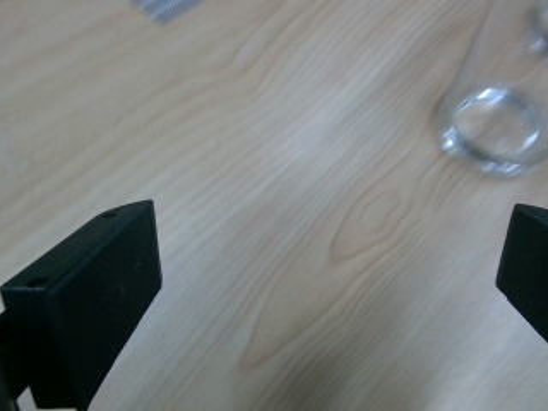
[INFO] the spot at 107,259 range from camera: 74 millimeters
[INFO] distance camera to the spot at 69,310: 63 millimeters
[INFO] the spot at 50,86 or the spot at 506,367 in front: the spot at 506,367
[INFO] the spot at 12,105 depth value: 211 millimeters
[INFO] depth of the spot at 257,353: 147 millimeters
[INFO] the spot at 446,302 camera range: 151 millimeters
